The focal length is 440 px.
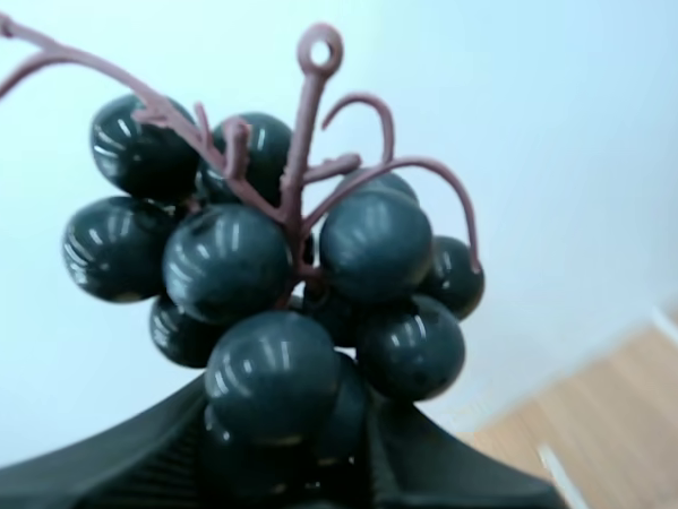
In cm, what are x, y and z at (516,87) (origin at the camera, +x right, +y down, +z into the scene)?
(12.1, -11.3, 29.3)

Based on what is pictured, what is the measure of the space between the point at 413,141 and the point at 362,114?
0.134ft

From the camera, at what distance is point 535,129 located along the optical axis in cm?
30.9

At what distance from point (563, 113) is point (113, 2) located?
292 millimetres

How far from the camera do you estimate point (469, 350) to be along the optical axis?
0.404m

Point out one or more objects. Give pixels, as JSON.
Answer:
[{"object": "grapes", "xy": [274, 261]}]

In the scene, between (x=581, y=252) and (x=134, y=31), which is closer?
(x=134, y=31)

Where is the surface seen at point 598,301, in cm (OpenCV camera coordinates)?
(24.0, 4.4, 39.7)

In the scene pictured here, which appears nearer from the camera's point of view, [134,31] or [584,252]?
[134,31]

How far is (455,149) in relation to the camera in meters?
0.308

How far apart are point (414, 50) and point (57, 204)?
0.250 metres

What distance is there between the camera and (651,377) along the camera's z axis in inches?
15.51

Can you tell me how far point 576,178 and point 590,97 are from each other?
0.060m

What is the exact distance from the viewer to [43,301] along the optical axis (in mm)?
320

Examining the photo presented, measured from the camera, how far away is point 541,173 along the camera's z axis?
32.7 cm

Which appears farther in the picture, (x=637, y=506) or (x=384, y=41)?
(x=637, y=506)

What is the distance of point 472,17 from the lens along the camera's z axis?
269 mm

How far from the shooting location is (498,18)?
10.65 inches
